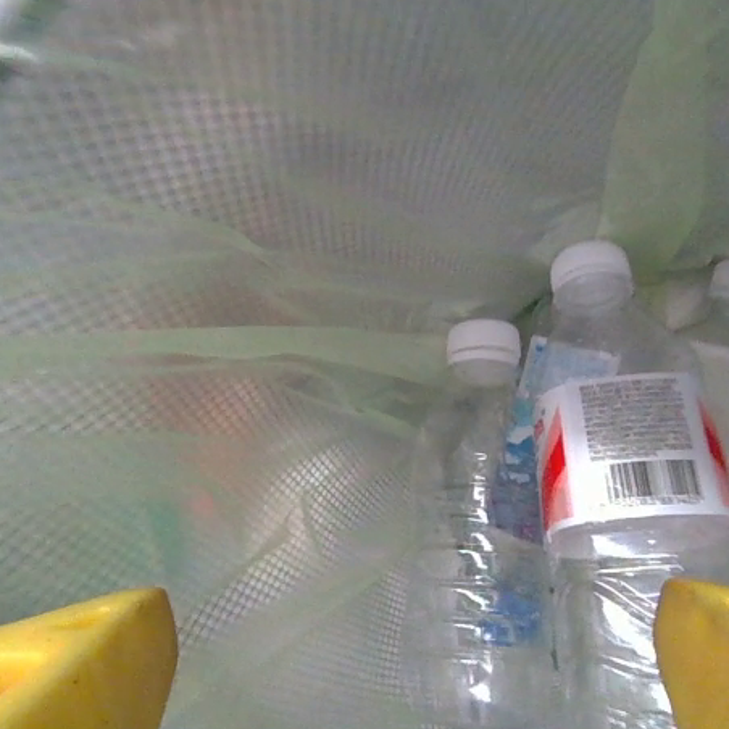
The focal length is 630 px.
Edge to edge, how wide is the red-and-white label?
Approx. 2.3 inches

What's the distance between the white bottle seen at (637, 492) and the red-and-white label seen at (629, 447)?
Approx. 0.6 inches

